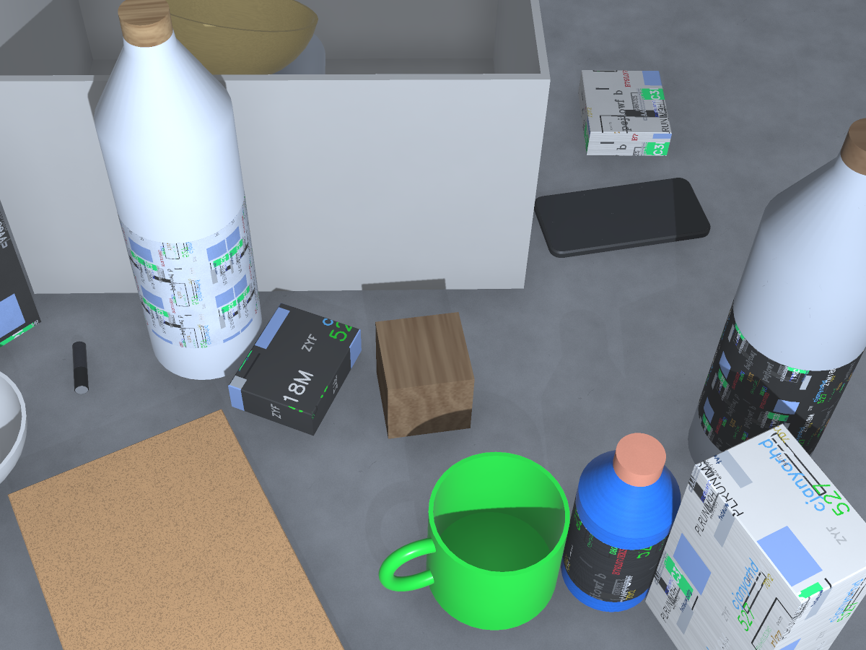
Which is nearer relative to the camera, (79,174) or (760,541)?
(760,541)

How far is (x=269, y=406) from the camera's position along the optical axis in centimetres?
88.6

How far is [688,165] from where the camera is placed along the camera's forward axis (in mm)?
1086

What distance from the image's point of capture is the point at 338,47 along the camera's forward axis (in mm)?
1154

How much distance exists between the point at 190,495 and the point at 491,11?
1.841 ft

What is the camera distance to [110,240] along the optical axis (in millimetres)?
928

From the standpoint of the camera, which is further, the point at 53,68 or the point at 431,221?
the point at 53,68

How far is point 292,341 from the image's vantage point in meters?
0.913

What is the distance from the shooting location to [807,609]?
64.3 centimetres

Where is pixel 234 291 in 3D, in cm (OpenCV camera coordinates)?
(-14.3, -2.4, 86.5)

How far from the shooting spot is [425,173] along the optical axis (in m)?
0.883

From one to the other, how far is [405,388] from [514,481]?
0.335 feet

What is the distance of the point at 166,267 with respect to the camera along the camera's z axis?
822mm

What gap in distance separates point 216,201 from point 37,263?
232mm

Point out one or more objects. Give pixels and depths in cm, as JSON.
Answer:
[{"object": "box", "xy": [296, 368], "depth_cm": 89.7}]

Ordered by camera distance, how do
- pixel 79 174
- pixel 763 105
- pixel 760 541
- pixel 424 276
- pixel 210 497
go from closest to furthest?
pixel 760 541 < pixel 210 497 < pixel 79 174 < pixel 424 276 < pixel 763 105

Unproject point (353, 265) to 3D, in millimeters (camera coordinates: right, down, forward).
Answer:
(-64, -48, 960)

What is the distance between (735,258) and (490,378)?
9.80 inches
